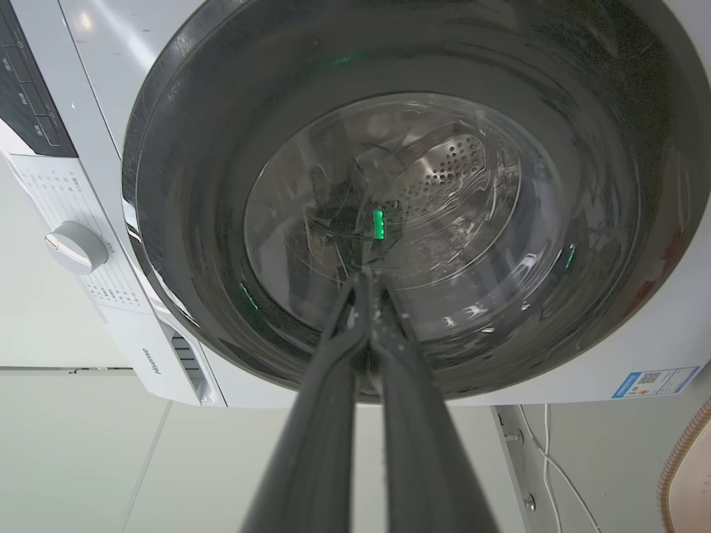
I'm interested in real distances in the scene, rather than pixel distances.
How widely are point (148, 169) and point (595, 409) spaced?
37.87 inches

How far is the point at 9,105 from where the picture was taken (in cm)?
30.9

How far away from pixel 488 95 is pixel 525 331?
10.30 inches

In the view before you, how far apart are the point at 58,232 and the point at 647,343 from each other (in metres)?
0.692

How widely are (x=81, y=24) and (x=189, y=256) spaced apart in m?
0.187

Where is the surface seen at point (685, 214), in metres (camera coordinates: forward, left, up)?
(0.281, -0.264, 0.042)

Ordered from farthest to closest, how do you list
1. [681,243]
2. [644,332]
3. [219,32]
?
[644,332] > [681,243] > [219,32]

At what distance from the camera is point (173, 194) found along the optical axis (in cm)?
28.6

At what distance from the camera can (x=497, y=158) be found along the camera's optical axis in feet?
1.064

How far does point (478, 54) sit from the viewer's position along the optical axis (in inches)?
8.86

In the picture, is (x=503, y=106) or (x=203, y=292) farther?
(x=203, y=292)

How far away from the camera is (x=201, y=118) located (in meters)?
0.247

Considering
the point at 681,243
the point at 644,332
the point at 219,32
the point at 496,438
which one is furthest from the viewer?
the point at 496,438

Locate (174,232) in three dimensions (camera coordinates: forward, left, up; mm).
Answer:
(310, 153, 29)

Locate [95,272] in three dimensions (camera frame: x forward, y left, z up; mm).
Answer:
(407, 290, -6)

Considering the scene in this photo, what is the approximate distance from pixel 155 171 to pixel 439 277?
311 mm

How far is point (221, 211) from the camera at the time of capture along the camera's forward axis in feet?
1.003

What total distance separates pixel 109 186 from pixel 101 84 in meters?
0.094

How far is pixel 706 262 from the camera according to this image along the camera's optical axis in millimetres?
382

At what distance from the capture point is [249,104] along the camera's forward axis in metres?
0.243

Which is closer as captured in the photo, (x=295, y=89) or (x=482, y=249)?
(x=295, y=89)

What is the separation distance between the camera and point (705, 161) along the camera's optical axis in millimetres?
269

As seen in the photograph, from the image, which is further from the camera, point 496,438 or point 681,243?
point 496,438
